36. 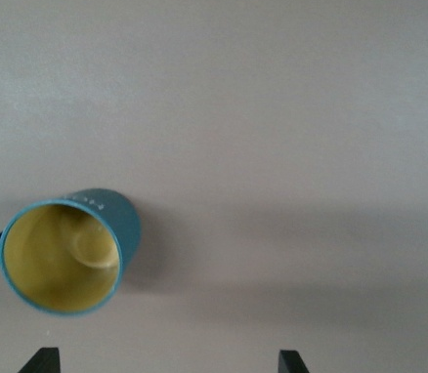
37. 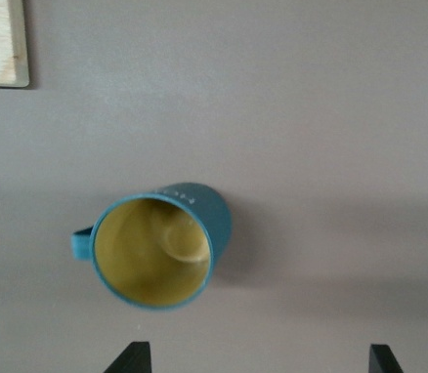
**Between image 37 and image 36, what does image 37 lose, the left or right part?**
right

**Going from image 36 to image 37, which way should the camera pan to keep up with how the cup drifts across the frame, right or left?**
right

